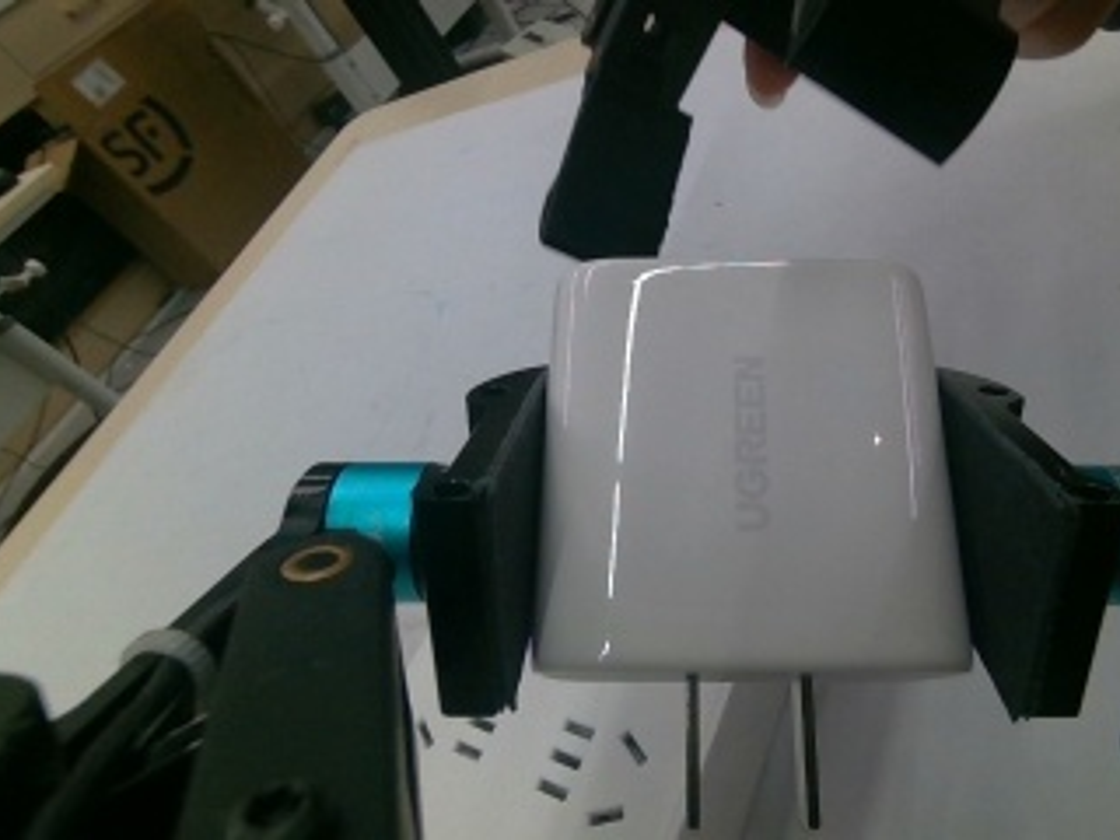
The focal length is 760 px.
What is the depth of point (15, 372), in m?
1.640
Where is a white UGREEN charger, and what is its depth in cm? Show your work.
Location: (747, 558)
Edges: (746, 265), (752, 674)
Span in the image = sqrt((752 - 746)^2 + (674 - 265)^2) = 409 px
Actual span ≈ 5.0 cm
Distance from the camera = focal length * actual span / span in the image = 760 * 5.0 / 409 = 9.3 cm
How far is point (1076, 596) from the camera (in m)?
0.071
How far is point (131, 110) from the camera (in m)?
2.038
